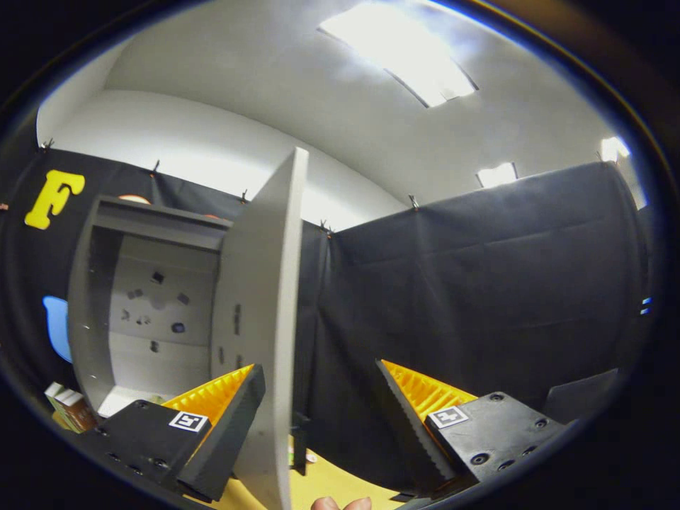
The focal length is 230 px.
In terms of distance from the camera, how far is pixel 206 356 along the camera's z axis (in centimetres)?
60.0

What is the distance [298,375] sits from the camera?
117.3 cm

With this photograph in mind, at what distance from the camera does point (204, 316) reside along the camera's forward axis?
2.131 feet

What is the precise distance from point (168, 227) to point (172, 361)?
52.2 cm

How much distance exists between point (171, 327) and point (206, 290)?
197mm

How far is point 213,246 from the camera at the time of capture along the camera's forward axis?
40.3 cm

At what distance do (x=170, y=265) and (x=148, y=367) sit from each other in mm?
409

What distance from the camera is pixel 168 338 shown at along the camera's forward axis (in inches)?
21.30

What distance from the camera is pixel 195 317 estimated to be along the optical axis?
62.9cm

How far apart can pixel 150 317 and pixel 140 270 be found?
0.596 ft

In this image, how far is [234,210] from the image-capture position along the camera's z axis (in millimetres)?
1035

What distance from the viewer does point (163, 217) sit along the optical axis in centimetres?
34.8

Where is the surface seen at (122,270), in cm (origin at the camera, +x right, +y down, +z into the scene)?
(-69.3, 4.9, 50.0)

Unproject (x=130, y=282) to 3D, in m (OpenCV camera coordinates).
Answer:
(-0.663, 0.095, 0.512)

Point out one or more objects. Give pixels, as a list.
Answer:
- open cabinet door [261,319]
- grey cabinet [94,297]
- small carton [68,409]
